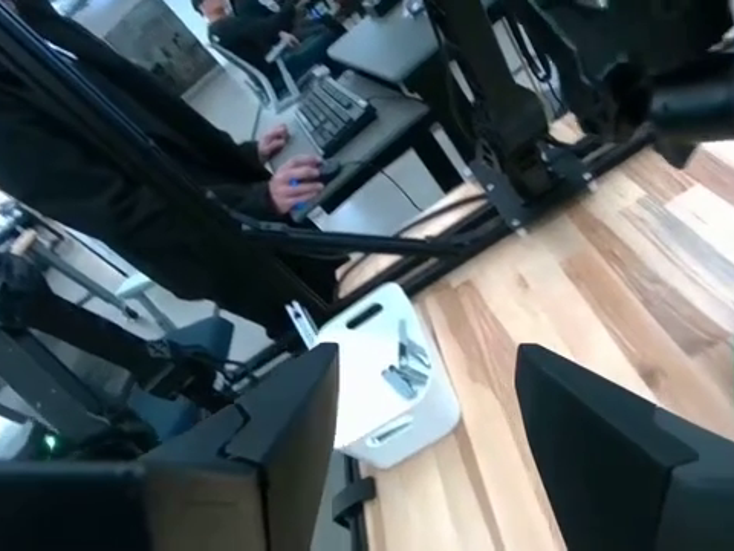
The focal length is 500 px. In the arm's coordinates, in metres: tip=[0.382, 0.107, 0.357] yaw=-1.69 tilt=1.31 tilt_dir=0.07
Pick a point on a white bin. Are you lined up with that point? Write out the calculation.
White bin: at (419, 421)
Going straight down, the gripper lands: below the image
Gap right in the image ≈ -0.188 m
Gap up in the image ≈ 0.236 m
Image right, in the arm's axes = (cos(yaw), sin(yaw)) = (cos(-1.69), sin(-1.69)) = (-0.119, -0.993)
Image up, in the arm's axes = (-sin(yaw), cos(yaw)) = (0.993, -0.119)
Move = gap right × image right + gap up × image up = -0.188 × (-0.119, -0.993) + 0.236 × (0.993, -0.119) = (0.257, 0.159) m
Target = tip + move = (0.382, 0.107) + (0.257, 0.159) = (0.639, 0.266) m
Length of the move = √(0.257² + 0.159²) = 0.302 m
Lined up (within 0.02 m)? 0.302 ≥ 0.02, so no
